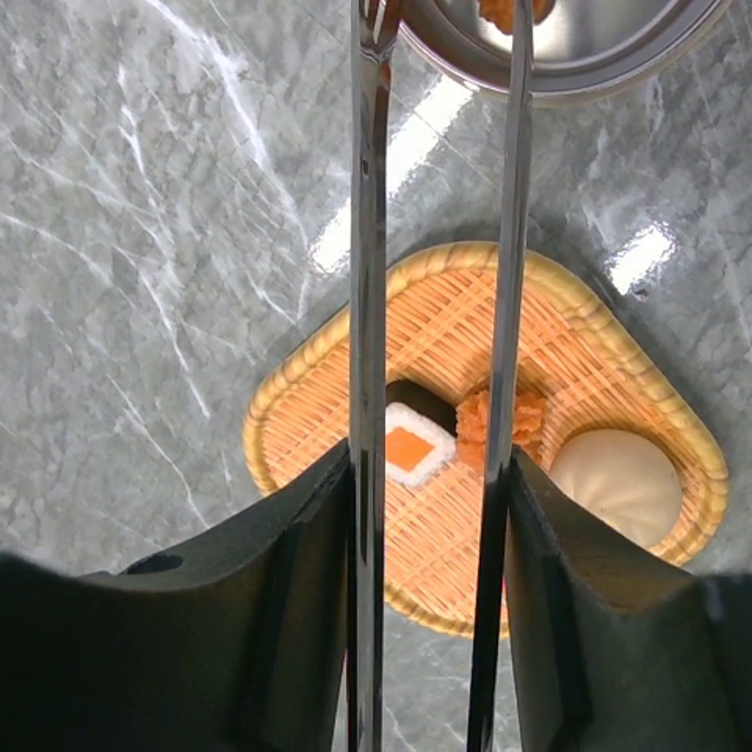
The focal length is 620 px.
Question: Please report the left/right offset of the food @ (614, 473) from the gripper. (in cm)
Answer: right 7.0

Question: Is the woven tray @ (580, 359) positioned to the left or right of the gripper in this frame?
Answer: right

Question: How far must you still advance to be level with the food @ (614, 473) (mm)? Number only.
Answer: 52

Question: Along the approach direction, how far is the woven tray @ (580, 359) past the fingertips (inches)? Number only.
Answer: 3.5

